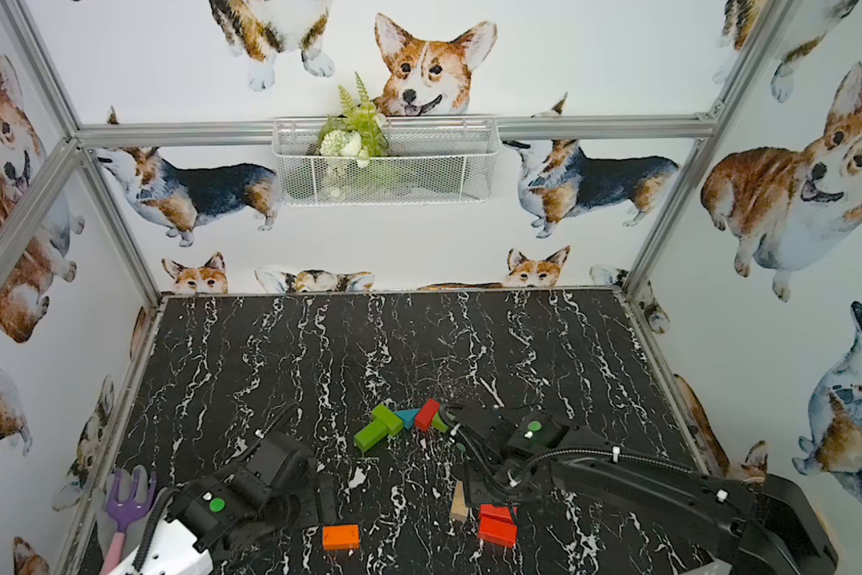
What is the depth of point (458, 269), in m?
1.25
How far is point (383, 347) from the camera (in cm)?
113.7
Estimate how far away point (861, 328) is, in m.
0.71
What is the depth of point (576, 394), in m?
1.05
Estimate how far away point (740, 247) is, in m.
0.94
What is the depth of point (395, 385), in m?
1.07
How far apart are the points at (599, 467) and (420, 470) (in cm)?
45.9
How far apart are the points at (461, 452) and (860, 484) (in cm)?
57.4
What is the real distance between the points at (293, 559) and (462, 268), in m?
0.76
